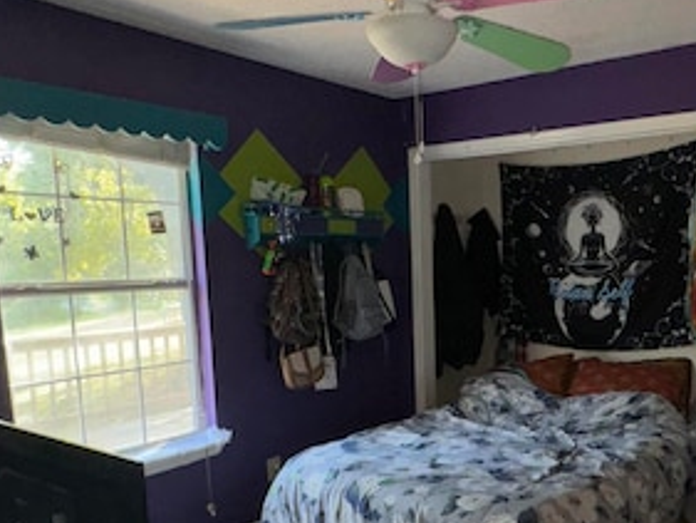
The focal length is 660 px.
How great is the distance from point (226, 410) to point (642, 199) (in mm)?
2377

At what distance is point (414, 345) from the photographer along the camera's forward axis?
3.97 m

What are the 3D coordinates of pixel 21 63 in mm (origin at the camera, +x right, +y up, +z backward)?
(-1080, 674, -2786)

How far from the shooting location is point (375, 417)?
12.8 feet

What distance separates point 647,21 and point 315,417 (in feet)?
8.21

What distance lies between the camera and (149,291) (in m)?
3.15

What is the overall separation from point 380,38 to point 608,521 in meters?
1.76

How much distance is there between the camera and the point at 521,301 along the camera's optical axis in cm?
394

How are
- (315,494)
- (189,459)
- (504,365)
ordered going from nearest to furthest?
(315,494) → (189,459) → (504,365)

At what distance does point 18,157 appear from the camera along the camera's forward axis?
284 cm

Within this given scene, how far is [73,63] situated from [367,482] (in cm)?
192

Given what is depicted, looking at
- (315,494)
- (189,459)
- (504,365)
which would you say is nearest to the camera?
(315,494)

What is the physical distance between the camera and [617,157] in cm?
353

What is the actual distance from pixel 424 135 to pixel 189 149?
1.33 metres

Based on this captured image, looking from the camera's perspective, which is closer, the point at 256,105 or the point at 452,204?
the point at 256,105

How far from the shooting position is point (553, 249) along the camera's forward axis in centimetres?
377

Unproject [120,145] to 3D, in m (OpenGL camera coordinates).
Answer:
(-0.84, 0.44, -3.00)

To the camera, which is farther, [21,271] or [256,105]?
[256,105]

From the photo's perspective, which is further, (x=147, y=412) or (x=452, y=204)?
(x=452, y=204)

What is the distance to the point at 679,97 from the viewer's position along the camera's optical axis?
2.77m

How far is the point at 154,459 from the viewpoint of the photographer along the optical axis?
3013 mm

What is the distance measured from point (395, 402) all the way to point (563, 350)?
1083mm

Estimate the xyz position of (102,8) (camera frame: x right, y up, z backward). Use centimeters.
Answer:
(-85, 92, -289)
